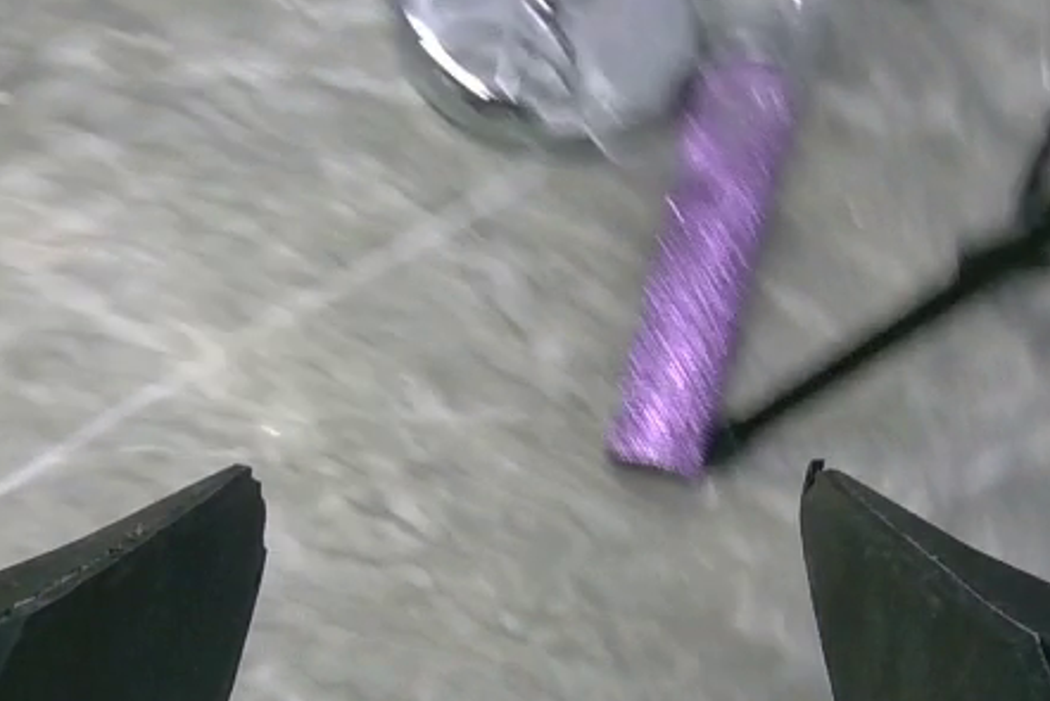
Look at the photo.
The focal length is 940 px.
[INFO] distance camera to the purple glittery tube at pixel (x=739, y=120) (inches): 15
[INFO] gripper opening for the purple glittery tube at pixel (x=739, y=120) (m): 0.04
